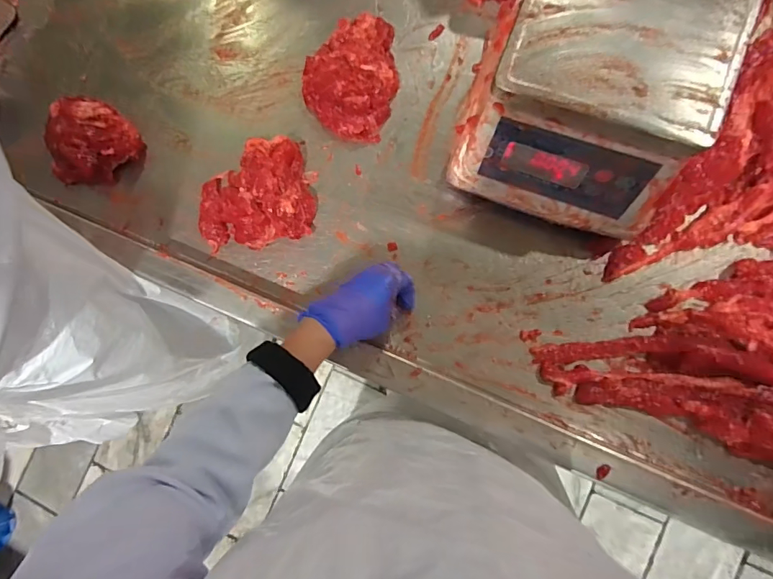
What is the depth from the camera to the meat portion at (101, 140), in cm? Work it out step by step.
Opposite edges: (44, 140), (143, 140)
Physical size across the view: about 14.0 cm
Size in pixels = 143 - 44 = 99 px
Focal length: about 450 px
Distance = focal length * physical size / size in pixels = 450 * 14.0 / 99 = 63.6 cm
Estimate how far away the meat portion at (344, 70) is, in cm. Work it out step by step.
Opposite edges: (364, 13), (364, 143)
Physical size across the view: about 17.4 cm
Size in pixels = 143 - 13 = 130 px
Distance = focal length * physical size / size in pixels = 450 * 17.4 / 130 = 60.2 cm
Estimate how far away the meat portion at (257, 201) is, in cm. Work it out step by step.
Opposite edges: (200, 199), (317, 199)
Physical size across the view: about 15.4 cm
Size in pixels = 317 - 200 = 117 px
Distance = focal length * physical size / size in pixels = 450 * 15.4 / 117 = 59.2 cm
